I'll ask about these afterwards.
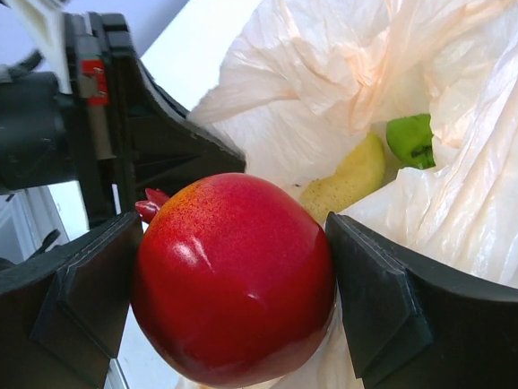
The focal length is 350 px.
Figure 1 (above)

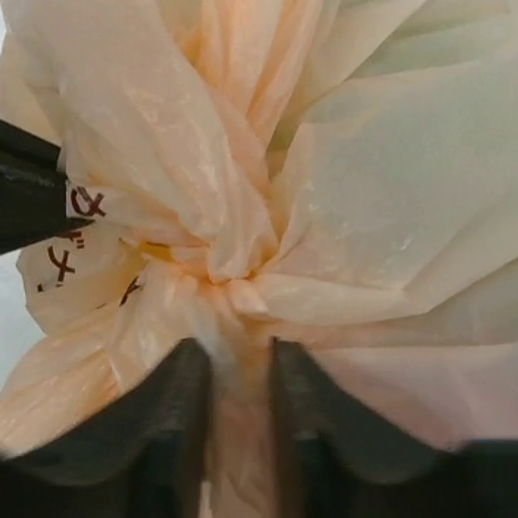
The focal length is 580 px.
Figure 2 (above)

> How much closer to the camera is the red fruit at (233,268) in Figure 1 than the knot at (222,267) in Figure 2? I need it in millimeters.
29 millimetres
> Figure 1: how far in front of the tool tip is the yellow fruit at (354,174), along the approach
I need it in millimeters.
92 millimetres
